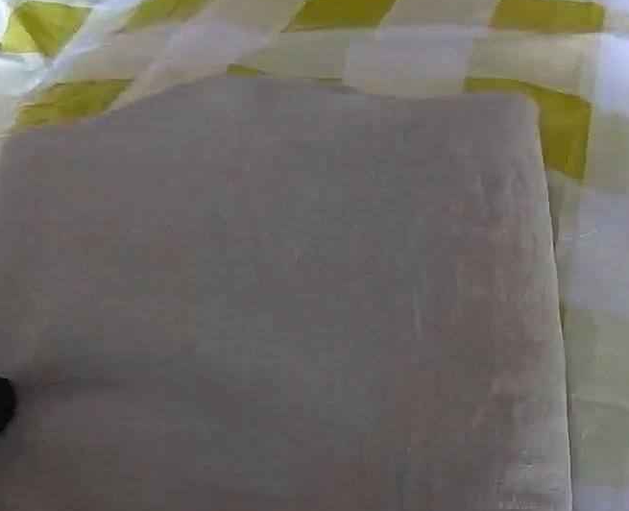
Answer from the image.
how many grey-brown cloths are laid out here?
just one
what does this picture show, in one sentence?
A plain greyish-brown cloth is laid out over a yellow and white checked surface.
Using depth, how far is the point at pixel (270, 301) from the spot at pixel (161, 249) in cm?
4.3 centimeters.
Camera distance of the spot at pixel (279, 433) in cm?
17.6 centimeters.
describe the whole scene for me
A greyish-brown piece of fabric with a soft sheen lies fairly flat on a yellow and white checked covering. Its right edge is fairly straight and its top edge is wavy. A small bit of something black pokes in at the left edge of the view.
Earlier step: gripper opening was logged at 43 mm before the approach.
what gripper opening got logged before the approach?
The gripper opening was logged at 43 mm.
